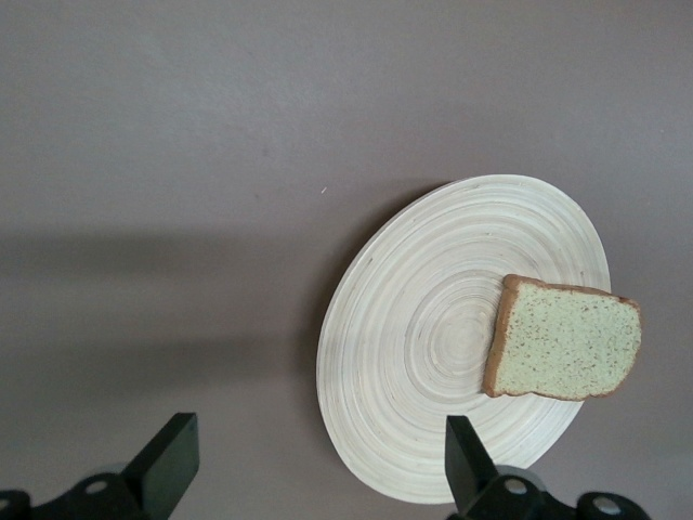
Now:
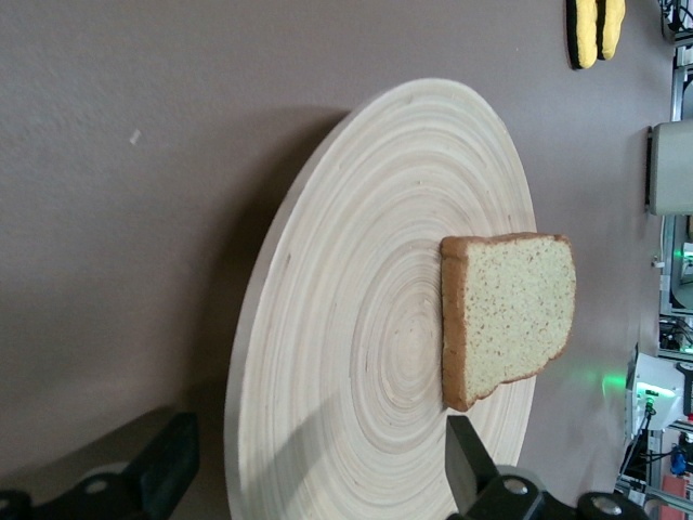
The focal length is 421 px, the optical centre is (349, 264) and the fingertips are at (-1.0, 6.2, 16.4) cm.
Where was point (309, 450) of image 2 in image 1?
[366, 358]
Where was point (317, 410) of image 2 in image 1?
[377, 341]
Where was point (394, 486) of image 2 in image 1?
[421, 417]
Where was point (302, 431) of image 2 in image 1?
[364, 347]
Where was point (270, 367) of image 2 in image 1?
[350, 306]
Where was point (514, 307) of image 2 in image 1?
[558, 340]
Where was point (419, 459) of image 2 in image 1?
[447, 413]
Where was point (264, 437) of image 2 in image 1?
[340, 335]
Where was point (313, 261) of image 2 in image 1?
[389, 265]
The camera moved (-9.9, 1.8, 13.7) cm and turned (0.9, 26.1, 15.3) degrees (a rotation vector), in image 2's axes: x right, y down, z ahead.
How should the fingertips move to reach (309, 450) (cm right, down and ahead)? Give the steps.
Same point in image 1: (366, 358)
Lens distortion: small
Corrected for the turn = (366, 358) rotated by (-0.9, -26.1, -15.3) degrees = (194, 391)
Shift in x = 194 - 309 = -115 px
Pixels from centre = 194 - 349 = -155 px
Depth = (focal length * move right - pixels from centre * move ahead) / shift = (421 * (-9.9) - (-155) * 13.7) / (-115) = (-4167.9 - (-2123.5)) / (-115) = -2044.4 / (-115) = 17.8 cm
Right of the camera = (x - centre x) * depth / focal length = (309 - 349) * 17.8 / 421 = -1.7 cm
Down from the camera = (y - centre y) * depth / focal length = (450 - 264) * 17.8 / 421 = 7.9 cm
From the fingertips = (right, down, depth) - fingertips = (-1.7, 7.9, 17.8) - (-1.0, 6.2, 16.4) = (-0.7, 1.7, 1.4) cm
Between the fingers? maybe
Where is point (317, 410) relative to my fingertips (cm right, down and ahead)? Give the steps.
Same point in image 1: (377, 341)
Lens distortion: small
Corrected for the turn = (377, 341) rotated by (-0.9, -26.1, -15.3) degrees = (201, 369)
Shift in x = 201 - 317 = -116 px
Pixels from centre = 201 - 349 = -148 px
Depth = (focal length * move right - pixels from centre * move ahead) / shift = (421 * (-9.9) - (-148) * 13.7) / (-116) = (-4167.9 - (-2027.6)) / (-116) = -2140.3 / (-116) = 18.5 cm
Right of the camera = (x - centre x) * depth / focal length = (317 - 349) * 18.5 / 421 = -1.4 cm
Down from the camera = (y - centre y) * depth / focal length = (410 - 264) * 18.5 / 421 = 6.4 cm
From the fingertips = (right, down, depth) - fingertips = (-1.4, 6.4, 18.5) - (-1.0, 6.2, 16.4) = (-0.4, 0.2, 2.1) cm
Between the fingers? no
